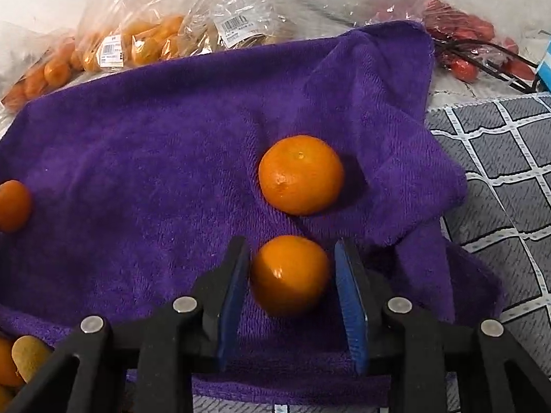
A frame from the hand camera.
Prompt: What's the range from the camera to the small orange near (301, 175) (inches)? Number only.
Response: 5.5

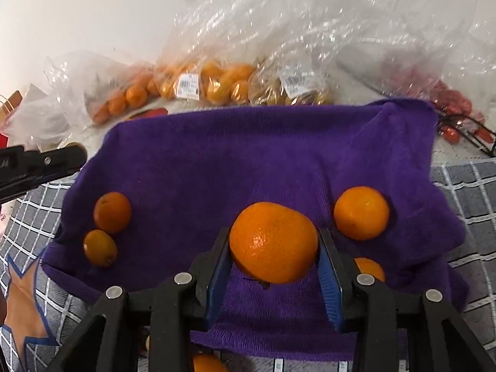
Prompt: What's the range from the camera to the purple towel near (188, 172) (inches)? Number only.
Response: 9.0

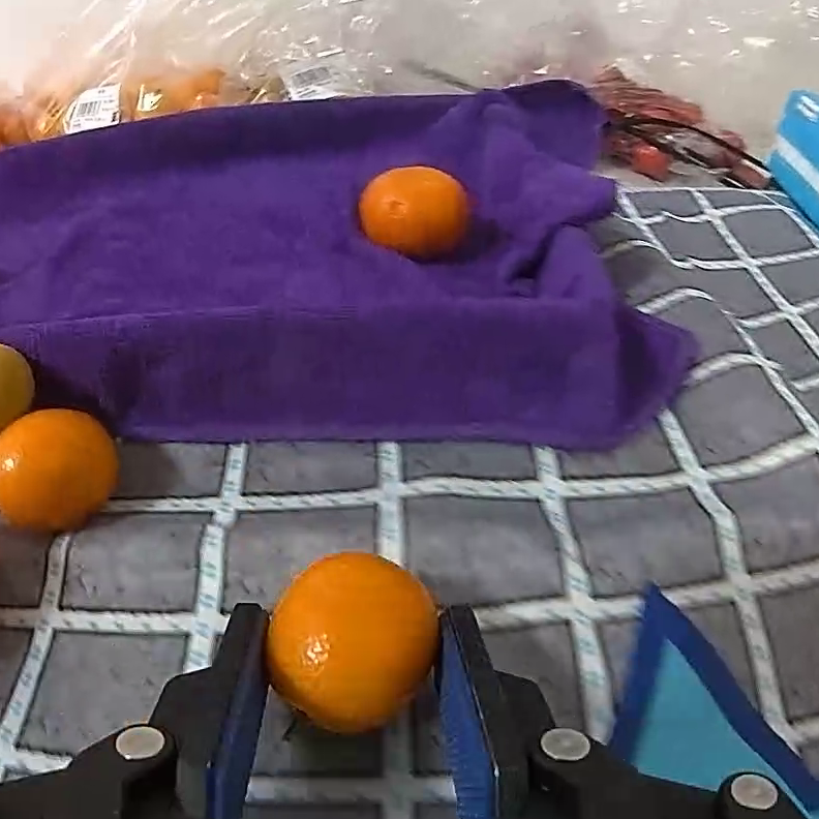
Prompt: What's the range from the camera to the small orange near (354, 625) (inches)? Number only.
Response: 4.0

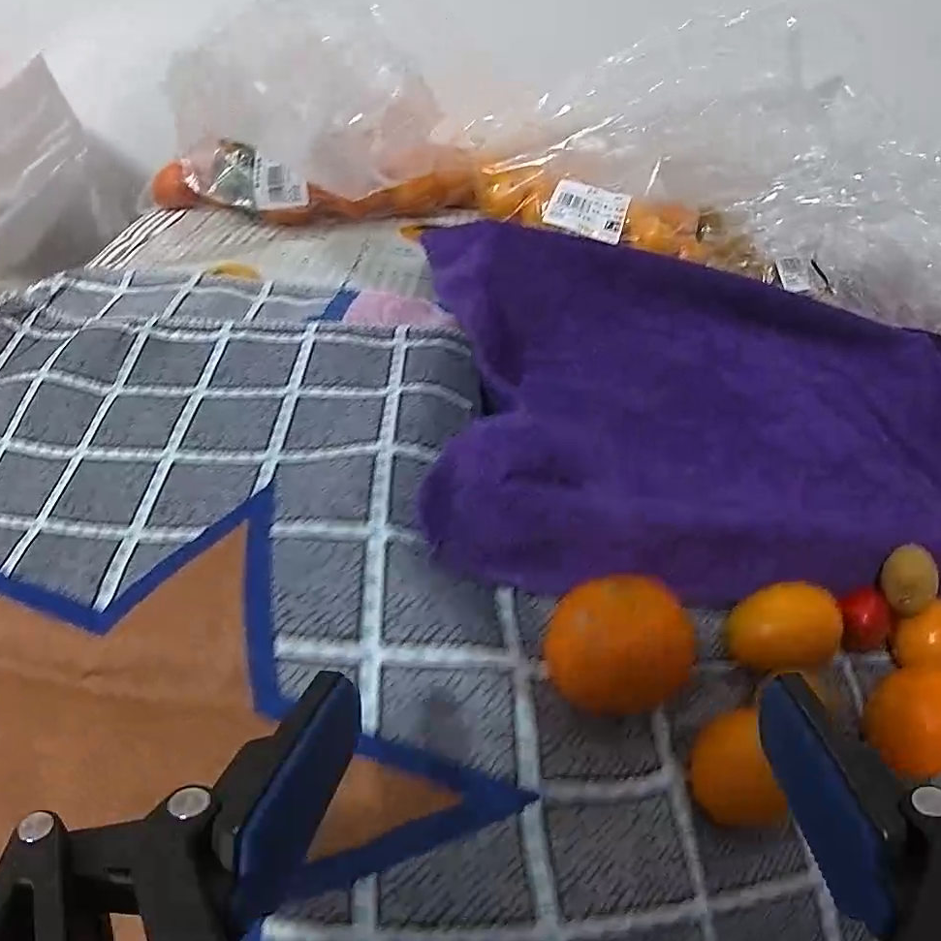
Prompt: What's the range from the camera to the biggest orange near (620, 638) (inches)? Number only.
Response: 6.0

